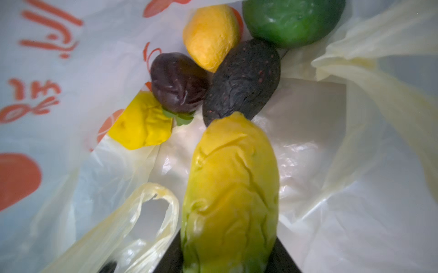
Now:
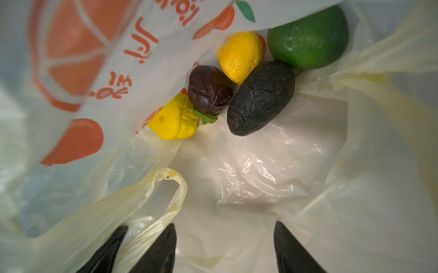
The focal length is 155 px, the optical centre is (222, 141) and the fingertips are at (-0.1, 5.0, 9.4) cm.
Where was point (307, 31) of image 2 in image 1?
out of view
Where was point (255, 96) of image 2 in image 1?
[233, 88]
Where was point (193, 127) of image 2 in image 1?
[165, 131]
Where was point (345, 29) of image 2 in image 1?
out of view
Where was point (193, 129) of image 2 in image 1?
[166, 133]
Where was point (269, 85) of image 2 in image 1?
[248, 71]
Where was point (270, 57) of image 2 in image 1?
[248, 35]
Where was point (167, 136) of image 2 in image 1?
[132, 145]
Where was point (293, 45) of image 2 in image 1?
[275, 14]
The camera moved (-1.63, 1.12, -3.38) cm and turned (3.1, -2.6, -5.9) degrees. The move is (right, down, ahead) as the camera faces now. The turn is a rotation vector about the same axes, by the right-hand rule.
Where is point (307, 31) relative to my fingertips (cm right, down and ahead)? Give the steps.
Match in image 1: out of view, so can't triangulate
Depth by eye ~ 13.3 cm
Right of the camera ~ 7.3 cm
Down from the camera ~ -8.9 cm
From the fingertips = (right, down, depth) - fingertips = (7.3, -8.9, 13.3) - (-0.1, 5.0, 9.4) = (7.4, -13.9, 3.9) cm
Would closing now pinch that exact spot? no
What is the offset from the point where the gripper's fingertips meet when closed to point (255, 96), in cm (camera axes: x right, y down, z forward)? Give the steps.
Match in image 1: (233, 88)
Lens distortion: small, but non-square pixels can throw off triangulation
Depth by eye ~ 15.9 cm
Right of the camera ~ 3.5 cm
Down from the camera ~ -4.3 cm
From the fingertips = (right, down, depth) - fingertips = (3.5, -4.3, 15.9) - (-0.1, 5.0, 9.4) = (3.6, -9.3, 6.5) cm
Would closing now pinch that exact spot? no
